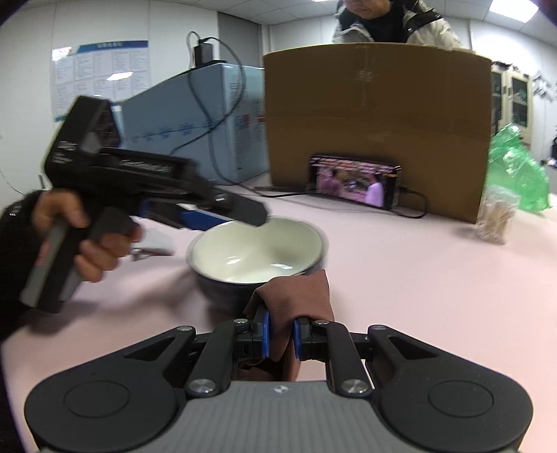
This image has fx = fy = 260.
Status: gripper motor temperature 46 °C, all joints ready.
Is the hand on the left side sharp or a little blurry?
A little blurry
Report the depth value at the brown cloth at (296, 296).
Measured from the camera, the brown cloth at (296, 296) is 11.7 centimeters away.
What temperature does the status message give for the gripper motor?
46 °C
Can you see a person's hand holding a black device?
Yes, a hand on the left is gripping a black device.
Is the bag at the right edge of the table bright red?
No, the bag on the right is green and see-through.
